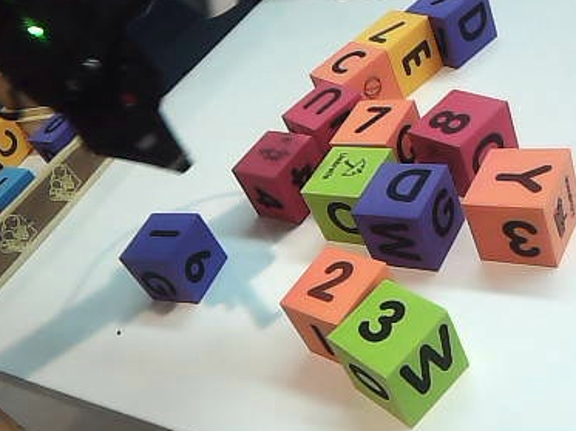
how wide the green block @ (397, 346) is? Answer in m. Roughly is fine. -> Best guess: 0.07 meters.
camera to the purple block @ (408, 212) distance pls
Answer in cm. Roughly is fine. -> Looks like 44 centimeters.
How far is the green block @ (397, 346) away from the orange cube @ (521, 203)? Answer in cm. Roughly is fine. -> It comes to 12 centimeters.
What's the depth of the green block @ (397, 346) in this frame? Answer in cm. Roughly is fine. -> The depth is 37 centimeters.
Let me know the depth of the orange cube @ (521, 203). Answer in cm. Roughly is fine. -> Roughly 40 centimeters.
